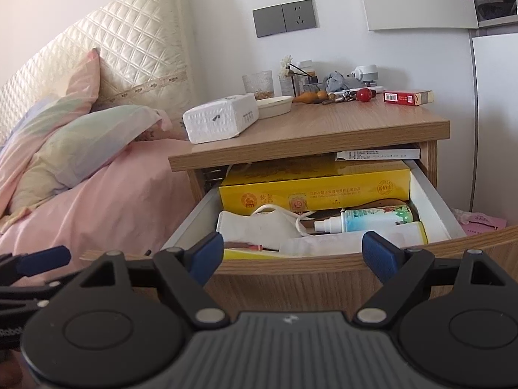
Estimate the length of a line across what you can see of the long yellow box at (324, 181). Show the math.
Real span ≈ 27.8 cm
Edge pixels: (220, 192), (409, 173)
Span in the image = √((409 - 220)² + (192 - 173)²) = 190 px
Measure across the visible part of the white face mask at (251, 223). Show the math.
Real span ≈ 11.7 cm
Edge pixels: (218, 217), (307, 233)
Span in the image = √((307 - 218)² + (233 - 217)²) = 90 px
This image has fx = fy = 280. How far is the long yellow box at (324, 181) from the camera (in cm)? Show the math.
Depth = focal length × real span / span in the image = 280 × 27.8 / 190 = 41.0 cm
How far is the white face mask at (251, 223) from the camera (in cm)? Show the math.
Depth = focal length × real span / span in the image = 280 × 11.7 / 90 = 36.4 cm
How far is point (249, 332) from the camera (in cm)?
4.9
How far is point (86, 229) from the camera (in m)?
0.311
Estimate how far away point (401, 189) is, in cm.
38.1
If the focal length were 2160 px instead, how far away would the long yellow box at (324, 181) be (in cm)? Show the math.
Depth = focal length × real span / span in the image = 2160 × 27.8 / 190 = 316.0 cm
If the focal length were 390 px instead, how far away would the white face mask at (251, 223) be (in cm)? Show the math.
Depth = focal length × real span / span in the image = 390 × 11.7 / 90 = 50.7 cm
